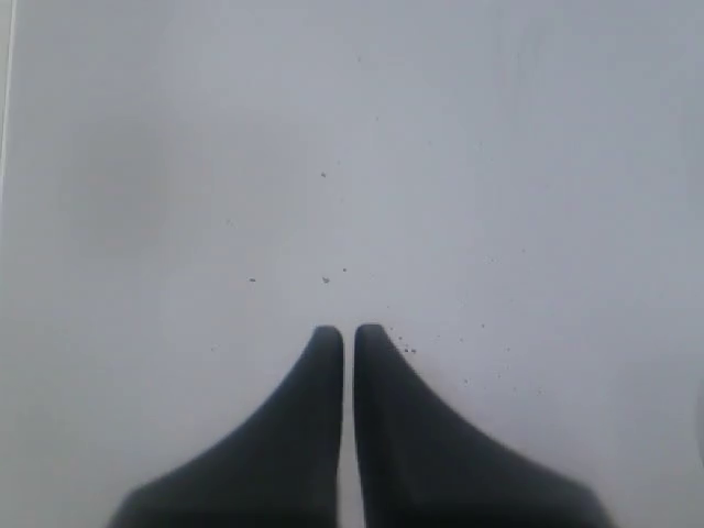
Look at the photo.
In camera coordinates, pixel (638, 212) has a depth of 35.7 centimetres.
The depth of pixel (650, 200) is 35.9 centimetres.
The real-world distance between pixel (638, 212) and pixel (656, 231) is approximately 1.7 centimetres.
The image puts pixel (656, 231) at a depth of 35.7 centimetres.
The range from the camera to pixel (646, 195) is 35.9 centimetres.
